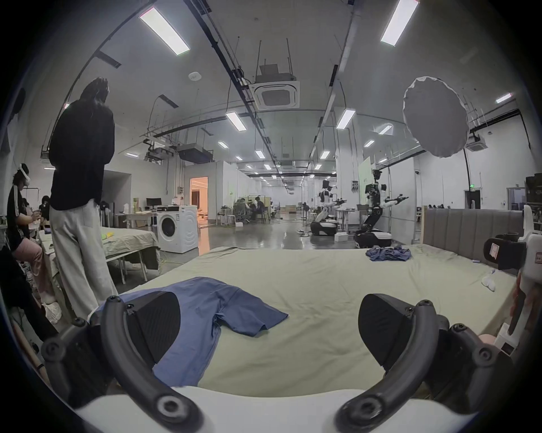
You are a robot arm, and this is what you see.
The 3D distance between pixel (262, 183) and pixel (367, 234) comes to 22.0 feet.
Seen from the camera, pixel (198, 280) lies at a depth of 2.0 feet.
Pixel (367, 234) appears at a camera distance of 8.3 feet.
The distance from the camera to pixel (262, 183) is 27.9 feet.
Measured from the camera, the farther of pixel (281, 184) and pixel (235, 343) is pixel (281, 184).
